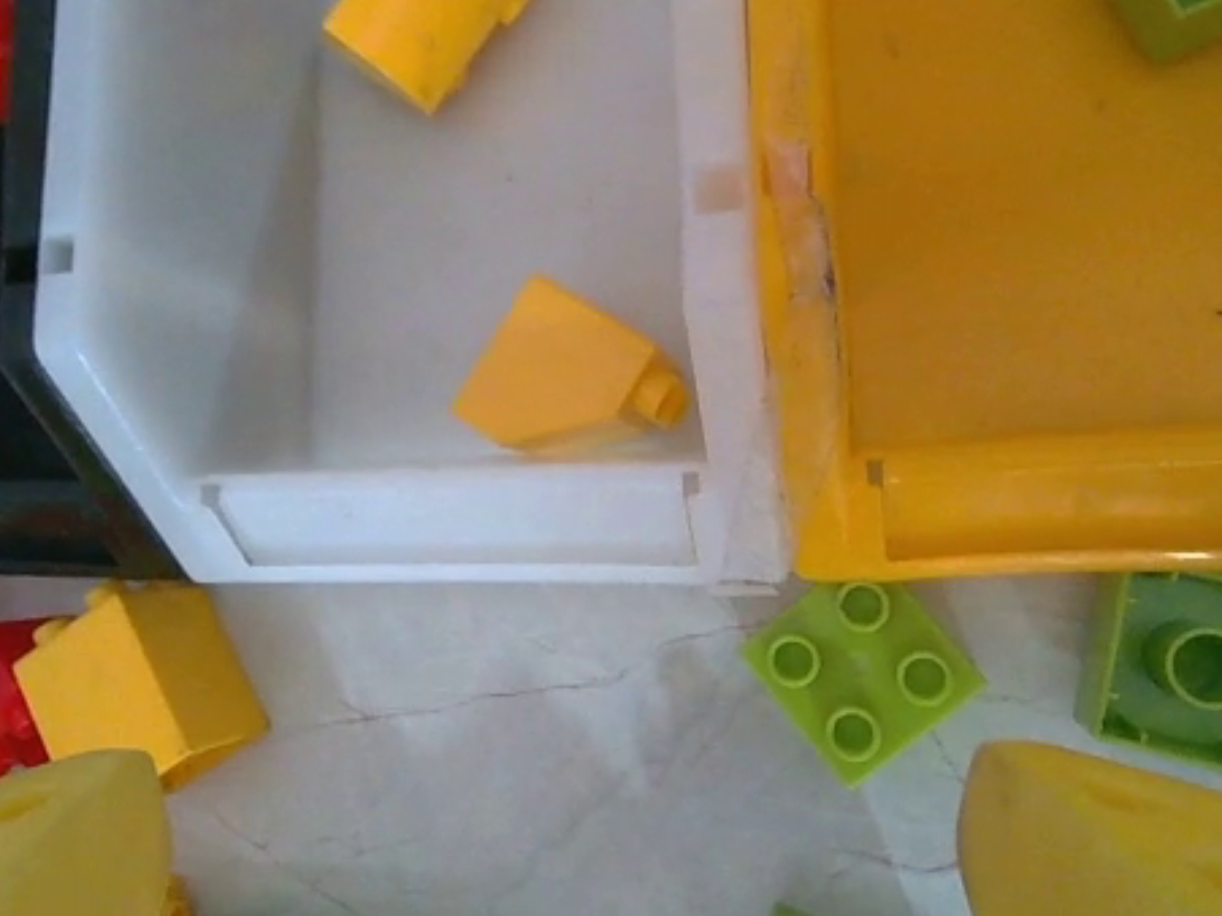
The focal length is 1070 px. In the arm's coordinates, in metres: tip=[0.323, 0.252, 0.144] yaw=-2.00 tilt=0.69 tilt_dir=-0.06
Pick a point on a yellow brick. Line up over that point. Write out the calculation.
Yellow brick: at (564, 378)
Spot straight below the gripper: (741, 680)
Offset right in the image: about -0.026 m
Offset up in the image: about 0.057 m
Image right, in the arm's axes = (cos(yaw), sin(yaw)) = (cos(-2.00), sin(-2.00)) = (-0.416, -0.909)
Image up, in the arm's axes = (-sin(yaw), cos(yaw)) = (0.909, -0.416)
Move = offset right * image right + offset up * image up = -0.026 * (-0.416, -0.909) + 0.057 * (0.909, -0.416) = (0.063, 0.000) m
Goal = tip + move = (0.323, 0.252) + (0.063, 0.000) = (0.386, 0.252) m
Length of the move = sqrt(0.063^2 + 0.000^2) = 0.063 m
Lined up to begin with (within 0.02 m)? 0.063 >= 0.02, so no
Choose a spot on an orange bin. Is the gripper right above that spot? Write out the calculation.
Orange bin: at (1093, 302)
Spot straight below the gripper: (741, 680)
Offset right in the image: about 0.070 m
Offset up in the image: about 0.072 m
Image right, in the arm's axes = (cos(yaw), sin(yaw)) = (cos(-2.00), sin(-2.00)) = (-0.416, -0.909)
Image up, in the arm's axes = (-sin(yaw), cos(yaw)) = (0.909, -0.416)
Move = offset right * image right + offset up * image up = 0.070 * (-0.416, -0.909) + 0.072 * (0.909, -0.416) = (0.036, -0.094) m
Goal = tip + move = (0.323, 0.252) + (0.036, -0.094) = (0.359, 0.158) m
Length of the move = sqrt(0.036^2 + (-0.094)^2) = 0.101 m
Lined up (within 0.02 m)? 0.101 >= 0.02, so no
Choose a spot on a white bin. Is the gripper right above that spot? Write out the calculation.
White bin: at (280, 256)
Spot straight below the gripper: (741, 680)
Offset right in the image: about -0.097 m
Offset up in the image: about 0.093 m
Image right, in the arm's axes = (cos(yaw), sin(yaw)) = (cos(-2.00), sin(-2.00)) = (-0.416, -0.909)
Image up, in the arm's axes = (-sin(yaw), cos(yaw)) = (0.909, -0.416)
Move = offset right * image right + offset up * image up = -0.097 * (-0.416, -0.909) + 0.093 * (0.909, -0.416) = (0.125, 0.049) m
Goal = tip + move = (0.323, 0.252) + (0.125, 0.049) = (0.448, 0.301) m
Length of the move = sqrt(0.125^2 + 0.049^2) = 0.134 m
Lined up (within 0.02 m)? 0.134 >= 0.02, so no
